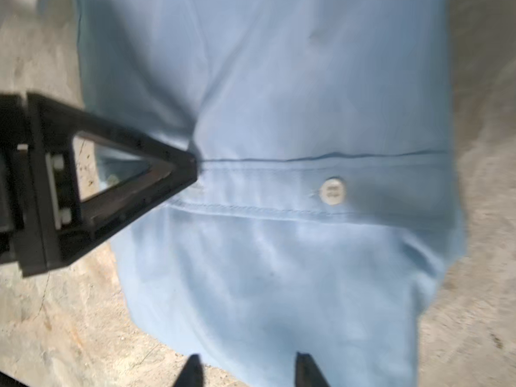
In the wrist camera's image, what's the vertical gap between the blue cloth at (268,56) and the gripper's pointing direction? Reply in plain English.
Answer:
The blue cloth is 8.2 centimetres up.
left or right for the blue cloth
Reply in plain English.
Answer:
My answer: right.
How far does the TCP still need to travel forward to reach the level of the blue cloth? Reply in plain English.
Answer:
Approx. 9.4 centimetres.
